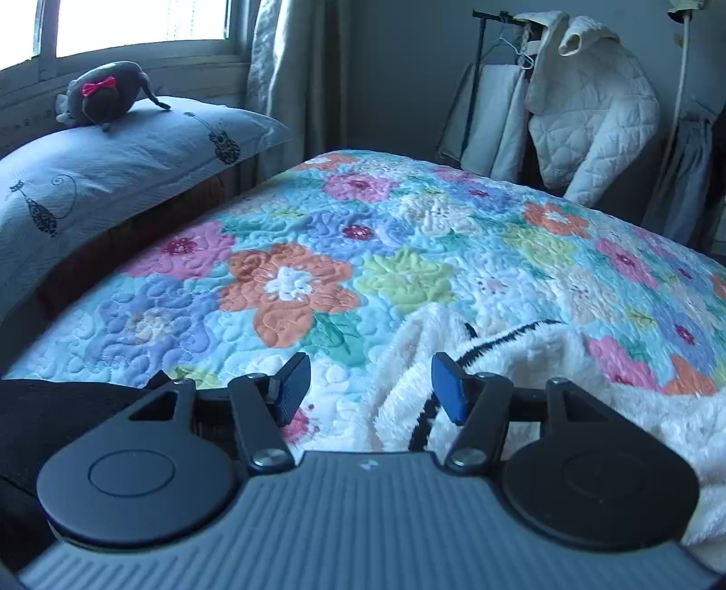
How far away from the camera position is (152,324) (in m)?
0.304

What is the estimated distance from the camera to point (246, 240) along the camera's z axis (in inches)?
17.72

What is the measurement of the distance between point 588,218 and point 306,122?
87.9 cm

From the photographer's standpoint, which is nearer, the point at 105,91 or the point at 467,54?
the point at 105,91

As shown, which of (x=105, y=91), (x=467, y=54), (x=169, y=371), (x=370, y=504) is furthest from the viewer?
(x=467, y=54)

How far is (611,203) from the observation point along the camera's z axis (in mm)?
1021

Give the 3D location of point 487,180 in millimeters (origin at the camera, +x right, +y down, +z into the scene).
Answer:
(314, -267, 823)

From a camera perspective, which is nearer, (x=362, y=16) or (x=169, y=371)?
(x=169, y=371)

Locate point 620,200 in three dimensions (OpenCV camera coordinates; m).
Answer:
(0.961, -0.311, 1.001)

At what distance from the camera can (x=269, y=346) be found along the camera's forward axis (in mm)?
310

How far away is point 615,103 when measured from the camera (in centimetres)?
73.9

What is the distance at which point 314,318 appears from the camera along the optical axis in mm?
347

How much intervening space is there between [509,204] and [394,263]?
1.279 feet

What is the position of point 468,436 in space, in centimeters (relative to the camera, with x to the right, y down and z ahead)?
(2.2, 3.4, 6.6)

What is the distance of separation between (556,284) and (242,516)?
50.1cm

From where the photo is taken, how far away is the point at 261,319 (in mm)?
339

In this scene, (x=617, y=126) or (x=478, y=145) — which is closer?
(x=617, y=126)

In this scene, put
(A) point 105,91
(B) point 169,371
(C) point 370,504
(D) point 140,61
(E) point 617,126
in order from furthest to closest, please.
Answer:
(E) point 617,126 → (D) point 140,61 → (A) point 105,91 → (B) point 169,371 → (C) point 370,504

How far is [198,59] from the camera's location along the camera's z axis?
29.34 inches

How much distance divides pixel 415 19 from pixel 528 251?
119.4 cm

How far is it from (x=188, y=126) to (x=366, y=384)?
50.4 centimetres

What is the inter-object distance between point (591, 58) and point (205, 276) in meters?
1.205

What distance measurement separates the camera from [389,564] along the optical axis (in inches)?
1.46
